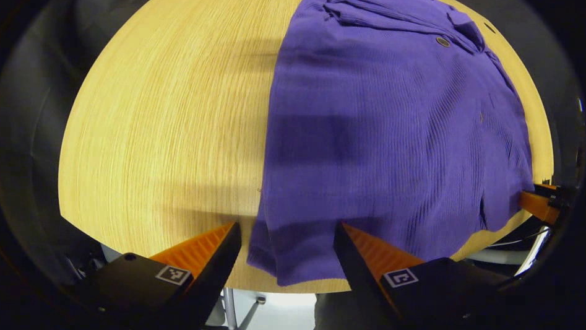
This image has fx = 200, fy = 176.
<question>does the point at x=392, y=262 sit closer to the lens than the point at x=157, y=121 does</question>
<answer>Yes</answer>
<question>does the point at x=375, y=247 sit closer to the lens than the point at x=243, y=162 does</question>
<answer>Yes</answer>
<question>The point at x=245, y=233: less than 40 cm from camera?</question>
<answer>Yes</answer>
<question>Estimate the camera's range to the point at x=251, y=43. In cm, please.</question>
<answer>18.0</answer>
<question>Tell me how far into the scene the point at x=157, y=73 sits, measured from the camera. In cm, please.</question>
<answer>17.7</answer>
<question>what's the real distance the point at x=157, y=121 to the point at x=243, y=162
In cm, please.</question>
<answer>11.3</answer>
